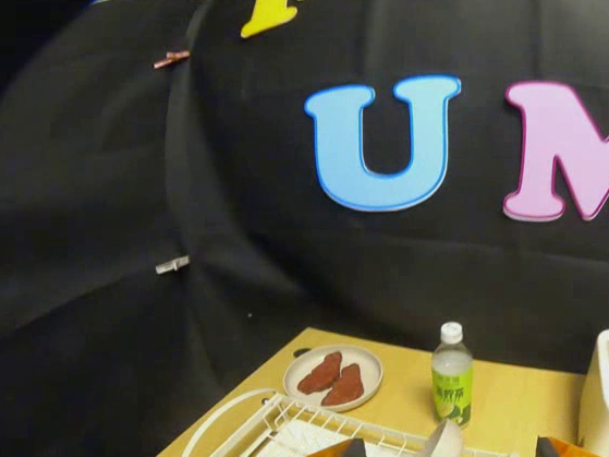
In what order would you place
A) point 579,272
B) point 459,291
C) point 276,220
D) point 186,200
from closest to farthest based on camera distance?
point 579,272
point 459,291
point 276,220
point 186,200

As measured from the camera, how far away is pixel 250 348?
1.046 metres

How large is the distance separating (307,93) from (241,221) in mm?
404

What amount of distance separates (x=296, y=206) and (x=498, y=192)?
0.446 m

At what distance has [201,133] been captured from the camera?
0.991 m

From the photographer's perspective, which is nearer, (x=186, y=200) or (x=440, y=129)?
(x=440, y=129)

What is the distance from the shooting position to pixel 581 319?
1.685 ft

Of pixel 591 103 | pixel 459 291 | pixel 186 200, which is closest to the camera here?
pixel 591 103

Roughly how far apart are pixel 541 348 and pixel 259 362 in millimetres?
817

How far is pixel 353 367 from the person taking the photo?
2.088 feet

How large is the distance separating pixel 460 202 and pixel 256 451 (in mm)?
619

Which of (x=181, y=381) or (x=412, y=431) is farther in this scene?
(x=181, y=381)

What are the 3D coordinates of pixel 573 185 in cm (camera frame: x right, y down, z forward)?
(44.8, -11.1, 49.3)

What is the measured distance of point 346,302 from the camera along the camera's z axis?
823 mm

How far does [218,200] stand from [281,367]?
1.754 feet

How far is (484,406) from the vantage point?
0.468 m

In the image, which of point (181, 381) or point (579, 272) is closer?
point (579, 272)

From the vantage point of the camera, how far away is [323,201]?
0.795m

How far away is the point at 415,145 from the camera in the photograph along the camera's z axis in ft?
2.134

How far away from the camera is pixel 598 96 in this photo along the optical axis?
437mm

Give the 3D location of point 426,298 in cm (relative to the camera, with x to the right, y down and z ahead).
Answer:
(25.3, 16.7, 70.1)

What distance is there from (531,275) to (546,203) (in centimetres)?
16.5

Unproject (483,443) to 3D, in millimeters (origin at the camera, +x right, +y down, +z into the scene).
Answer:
(238, 364, 386)
